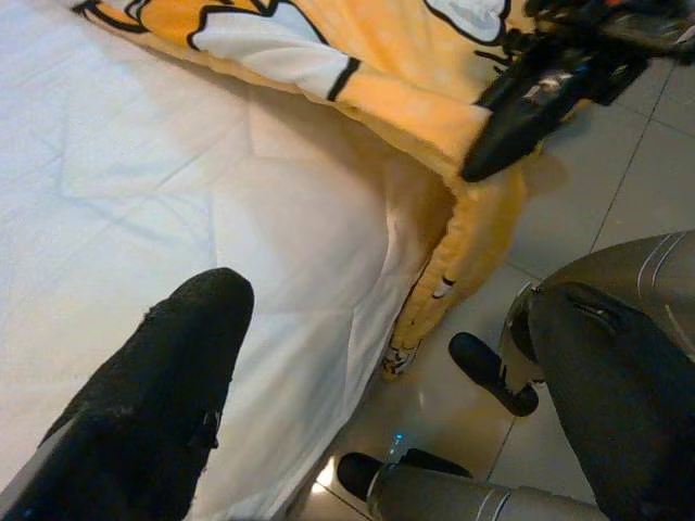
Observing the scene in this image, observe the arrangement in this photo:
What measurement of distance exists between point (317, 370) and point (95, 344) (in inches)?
4.97

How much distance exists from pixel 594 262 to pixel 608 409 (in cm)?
35.8

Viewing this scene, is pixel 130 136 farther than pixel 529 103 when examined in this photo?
Yes

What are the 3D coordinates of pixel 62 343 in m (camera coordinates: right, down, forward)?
(-0.151, 0.042, 0.235)

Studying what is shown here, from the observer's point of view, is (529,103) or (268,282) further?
(268,282)

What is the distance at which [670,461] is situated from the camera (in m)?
0.060

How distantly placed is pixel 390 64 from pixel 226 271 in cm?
21.3

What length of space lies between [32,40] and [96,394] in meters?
0.356

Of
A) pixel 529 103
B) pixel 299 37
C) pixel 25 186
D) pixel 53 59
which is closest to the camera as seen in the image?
pixel 529 103

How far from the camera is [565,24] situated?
189mm

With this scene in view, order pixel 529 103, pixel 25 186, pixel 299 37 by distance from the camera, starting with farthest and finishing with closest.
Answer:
pixel 25 186
pixel 299 37
pixel 529 103

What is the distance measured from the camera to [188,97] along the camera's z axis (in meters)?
0.291

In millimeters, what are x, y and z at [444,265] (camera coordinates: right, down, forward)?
(66, 1, 306)

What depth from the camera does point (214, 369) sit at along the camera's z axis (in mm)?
80

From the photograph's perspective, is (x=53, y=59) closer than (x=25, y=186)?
No

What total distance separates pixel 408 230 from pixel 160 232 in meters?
0.163

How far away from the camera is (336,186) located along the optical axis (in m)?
0.279

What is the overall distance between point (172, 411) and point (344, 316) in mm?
227

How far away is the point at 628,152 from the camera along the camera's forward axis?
979 millimetres

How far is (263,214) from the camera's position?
0.872 feet

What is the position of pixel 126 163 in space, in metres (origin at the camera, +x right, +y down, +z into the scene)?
(-0.137, -0.062, 0.274)

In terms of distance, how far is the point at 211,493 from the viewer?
240mm

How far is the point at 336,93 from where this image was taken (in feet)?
0.706
